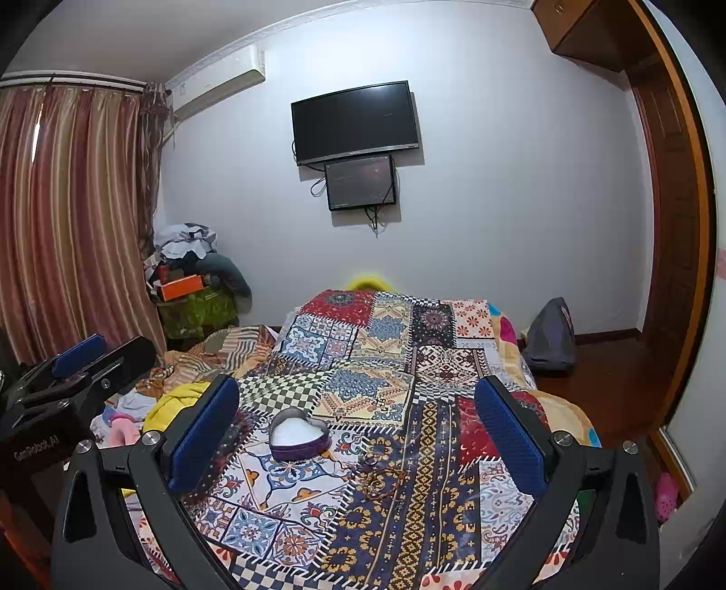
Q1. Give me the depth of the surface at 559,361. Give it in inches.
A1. 46

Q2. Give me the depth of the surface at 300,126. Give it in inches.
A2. 56

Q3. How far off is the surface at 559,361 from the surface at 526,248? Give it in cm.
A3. 67

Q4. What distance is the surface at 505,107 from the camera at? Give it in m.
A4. 1.16

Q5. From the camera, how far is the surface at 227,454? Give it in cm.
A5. 39

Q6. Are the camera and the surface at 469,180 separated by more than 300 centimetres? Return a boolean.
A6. false

